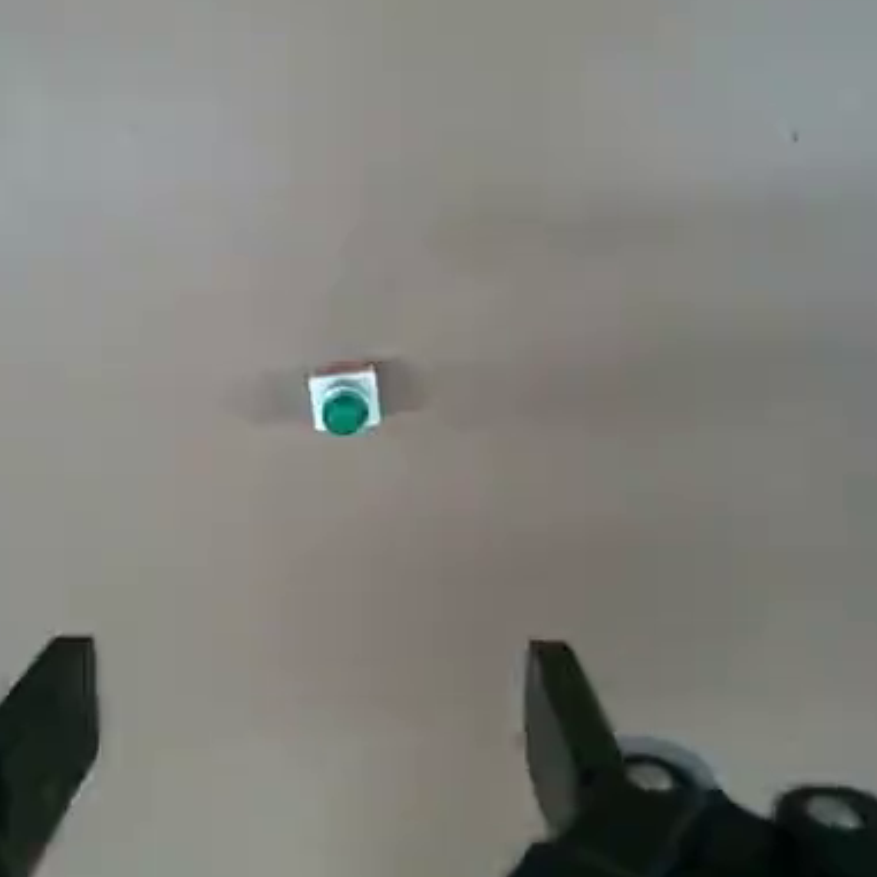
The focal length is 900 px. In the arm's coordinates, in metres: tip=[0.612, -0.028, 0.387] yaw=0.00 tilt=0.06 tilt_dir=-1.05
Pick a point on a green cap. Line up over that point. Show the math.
Green cap: pixel (341, 408)
Where the gripper would land: (340, 346)
Offset right in the picture ~ 0.001 m
Offset up in the picture ~ -0.024 m
Picture right, in the arm's axes = (cos(yaw), sin(yaw)) = (cos(0.00), sin(0.00)) = (1.000, 0.000)
Picture up, in the arm's axes = (-sin(yaw), cos(yaw)) = (0.000, 1.000)
Move = offset right * picture right + offset up * picture up = 0.001 * (1.000, 0.000) + (-0.024) * (0.000, 1.000) = (0.001, -0.024) m
Target = tip + move = (0.612, -0.028) + (0.001, -0.024) = (0.613, -0.052) m
Distance to move = sqrt(0.001**2 + (-0.024)**2) = 0.024 m
Lined up before the move (within 0.02 m)? 0.024 >= 0.02, so no
